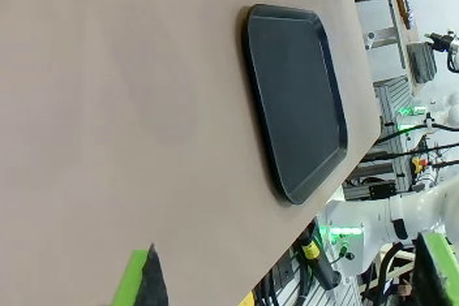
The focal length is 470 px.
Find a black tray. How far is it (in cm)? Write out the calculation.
Position in the image: (283, 38)
Edges: (276, 7), (317, 186)
Size in the image = sqrt((317 - 276)^2 + (186 - 7)^2) = 184 px
Physical size: about 26.7 cm
Depth = focal length * physical size / size in the image = 470 * 26.7 / 184 = 68.2 cm
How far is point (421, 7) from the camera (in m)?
2.914
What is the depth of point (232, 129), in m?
0.505
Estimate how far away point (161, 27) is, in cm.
41.0
